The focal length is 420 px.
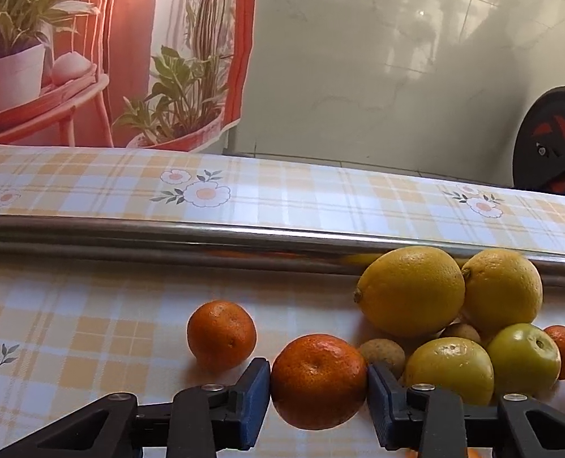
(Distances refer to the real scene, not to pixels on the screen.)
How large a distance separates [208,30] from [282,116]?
480mm

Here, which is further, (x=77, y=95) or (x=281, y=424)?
(x=77, y=95)

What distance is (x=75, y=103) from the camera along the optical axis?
0.642 m

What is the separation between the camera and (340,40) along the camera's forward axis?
1.212 meters

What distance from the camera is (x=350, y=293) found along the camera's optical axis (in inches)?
10.70

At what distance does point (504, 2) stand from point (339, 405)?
1477 millimetres

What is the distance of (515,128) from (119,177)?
148.8 cm

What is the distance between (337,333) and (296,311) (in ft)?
0.095

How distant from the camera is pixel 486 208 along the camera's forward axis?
0.394 meters

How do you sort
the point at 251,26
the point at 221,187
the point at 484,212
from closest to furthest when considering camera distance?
the point at 221,187, the point at 484,212, the point at 251,26

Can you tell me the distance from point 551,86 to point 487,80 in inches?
11.00

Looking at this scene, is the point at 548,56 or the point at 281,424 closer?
the point at 281,424

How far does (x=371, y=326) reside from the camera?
25.1cm

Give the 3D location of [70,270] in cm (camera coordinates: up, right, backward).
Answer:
(-2.5, -14.2, -25.7)

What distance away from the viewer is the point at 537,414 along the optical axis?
7.6 centimetres

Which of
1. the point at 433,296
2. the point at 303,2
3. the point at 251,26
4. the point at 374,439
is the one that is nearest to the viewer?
the point at 374,439

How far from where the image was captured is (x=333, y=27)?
1183 millimetres

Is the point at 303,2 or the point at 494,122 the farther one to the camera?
the point at 494,122

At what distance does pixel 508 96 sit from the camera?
1325 millimetres

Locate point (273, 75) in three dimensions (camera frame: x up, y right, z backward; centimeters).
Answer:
(47.5, -3.2, -125.2)

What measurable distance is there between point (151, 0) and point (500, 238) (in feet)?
2.379

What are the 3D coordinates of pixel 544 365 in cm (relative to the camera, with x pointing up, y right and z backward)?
(-7.2, 14.3, -19.1)

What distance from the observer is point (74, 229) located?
25.3 cm
